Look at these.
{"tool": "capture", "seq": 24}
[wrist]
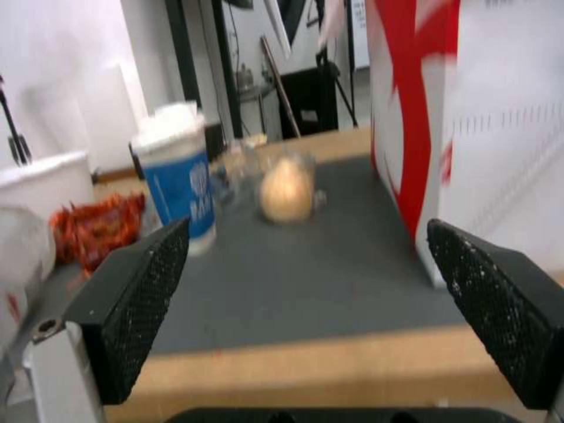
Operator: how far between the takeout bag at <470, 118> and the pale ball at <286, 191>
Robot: About 0.232 metres
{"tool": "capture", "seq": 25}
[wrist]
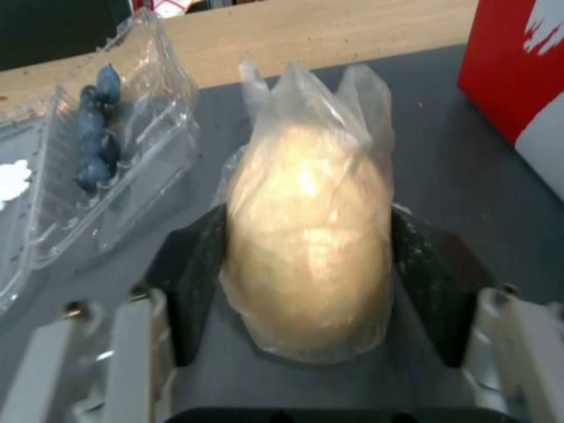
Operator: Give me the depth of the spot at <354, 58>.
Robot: About 0.296 metres
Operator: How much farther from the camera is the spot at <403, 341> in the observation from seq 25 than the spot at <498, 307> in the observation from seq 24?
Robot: 0.041 metres
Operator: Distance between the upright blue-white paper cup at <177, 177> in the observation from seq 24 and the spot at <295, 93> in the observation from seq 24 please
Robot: About 2.518 metres
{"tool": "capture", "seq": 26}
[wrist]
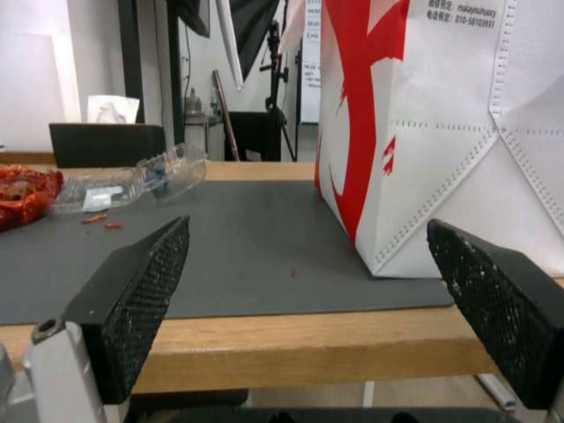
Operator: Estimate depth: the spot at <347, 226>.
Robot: About 0.296 metres
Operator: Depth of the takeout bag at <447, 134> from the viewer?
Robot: About 0.219 metres
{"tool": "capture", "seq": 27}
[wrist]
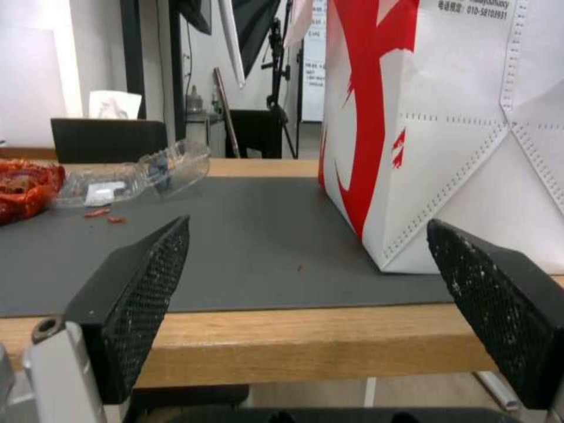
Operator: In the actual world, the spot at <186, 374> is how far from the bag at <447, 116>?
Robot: About 0.223 metres
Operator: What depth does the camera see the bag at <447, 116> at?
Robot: About 0.213 metres
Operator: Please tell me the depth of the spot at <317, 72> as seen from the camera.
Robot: About 2.443 metres
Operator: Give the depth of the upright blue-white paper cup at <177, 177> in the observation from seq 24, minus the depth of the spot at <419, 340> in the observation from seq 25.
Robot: 0.214 metres
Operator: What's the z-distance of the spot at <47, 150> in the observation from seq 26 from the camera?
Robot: About 0.747 metres
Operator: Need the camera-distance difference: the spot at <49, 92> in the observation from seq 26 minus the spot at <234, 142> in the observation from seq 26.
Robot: About -1.925 metres
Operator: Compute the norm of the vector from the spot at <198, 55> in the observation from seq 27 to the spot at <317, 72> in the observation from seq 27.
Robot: About 1.077 metres
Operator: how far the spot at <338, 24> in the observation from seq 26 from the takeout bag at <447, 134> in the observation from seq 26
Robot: About 0.146 metres
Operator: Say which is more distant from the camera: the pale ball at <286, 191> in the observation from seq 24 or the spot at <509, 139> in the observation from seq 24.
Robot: The pale ball at <286, 191> in the observation from seq 24
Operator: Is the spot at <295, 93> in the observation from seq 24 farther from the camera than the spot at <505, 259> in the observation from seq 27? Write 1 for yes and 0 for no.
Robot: 1
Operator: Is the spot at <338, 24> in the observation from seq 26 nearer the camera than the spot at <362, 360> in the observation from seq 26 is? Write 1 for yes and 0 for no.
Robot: 0
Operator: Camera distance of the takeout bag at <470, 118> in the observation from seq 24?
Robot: About 0.193 metres
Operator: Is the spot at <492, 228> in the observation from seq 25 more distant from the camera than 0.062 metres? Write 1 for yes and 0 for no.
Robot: 1
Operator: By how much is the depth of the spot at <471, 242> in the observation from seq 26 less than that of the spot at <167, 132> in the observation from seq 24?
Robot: 0.229 metres
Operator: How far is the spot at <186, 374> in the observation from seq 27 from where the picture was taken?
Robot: About 0.161 metres
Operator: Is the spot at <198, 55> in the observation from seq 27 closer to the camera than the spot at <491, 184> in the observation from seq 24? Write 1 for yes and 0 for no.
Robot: 0
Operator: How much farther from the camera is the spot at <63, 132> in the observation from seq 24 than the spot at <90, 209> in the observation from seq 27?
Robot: 0.500 metres
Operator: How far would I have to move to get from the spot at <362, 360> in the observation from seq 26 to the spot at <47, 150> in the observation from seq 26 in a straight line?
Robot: About 0.900 metres
